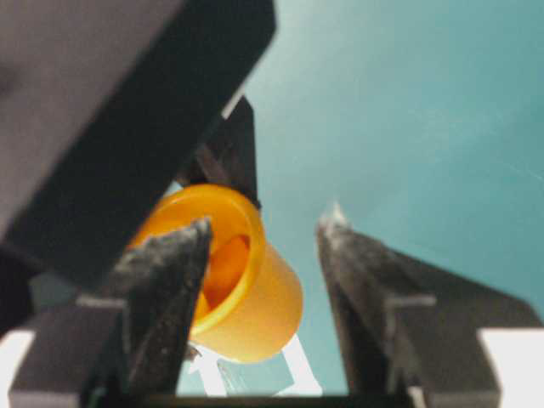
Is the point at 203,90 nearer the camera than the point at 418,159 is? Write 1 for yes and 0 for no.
1
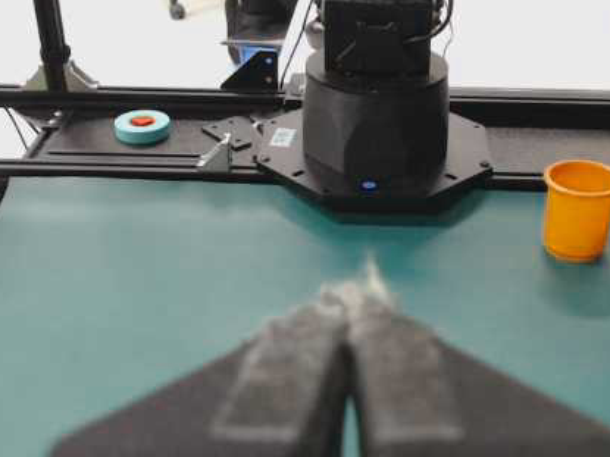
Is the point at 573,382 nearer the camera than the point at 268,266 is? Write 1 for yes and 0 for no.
1
